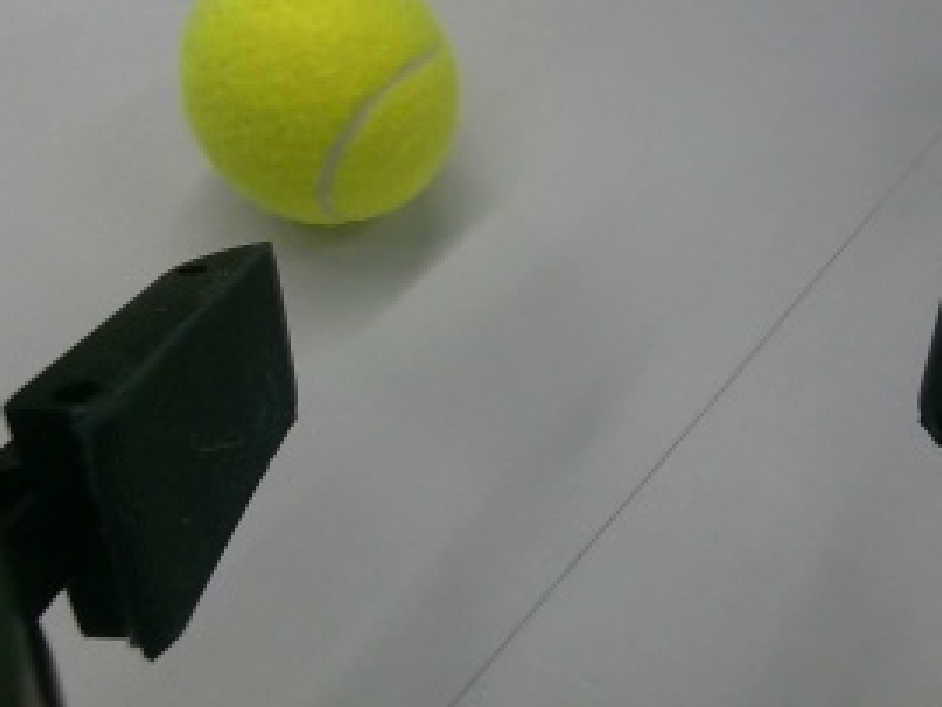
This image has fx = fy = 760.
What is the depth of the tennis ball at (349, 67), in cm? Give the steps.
Physical size ≈ 6.1 cm
Endpoints: (202, 142), (436, 24)
Apparent size = √((436 − 202)² + (142 − 24)²) = 262 px
Depth = focal length × physical size ÷ apparent size = 760 × 6.1 ÷ 262 = 17.7 cm
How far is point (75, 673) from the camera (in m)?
0.155
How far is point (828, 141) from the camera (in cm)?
25.3
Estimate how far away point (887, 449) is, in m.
0.206
